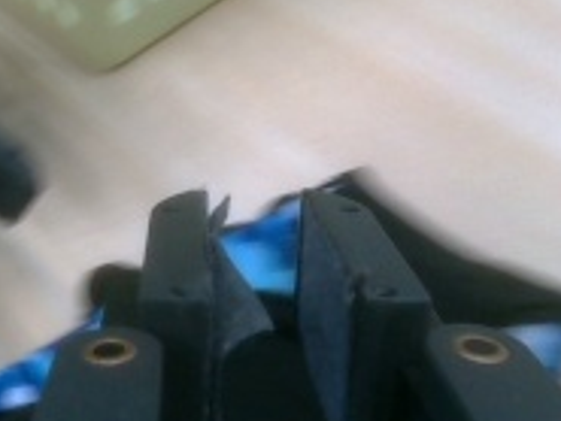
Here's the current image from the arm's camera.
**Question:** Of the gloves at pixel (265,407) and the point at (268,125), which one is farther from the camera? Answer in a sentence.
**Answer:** In terms of distance to the camera, between the point at (268,125) and the gloves at pixel (265,407) the larger belongs to the point at (268,125).

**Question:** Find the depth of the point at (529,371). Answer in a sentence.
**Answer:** Measured from the camera, the point at (529,371) is 7.0 cm away.

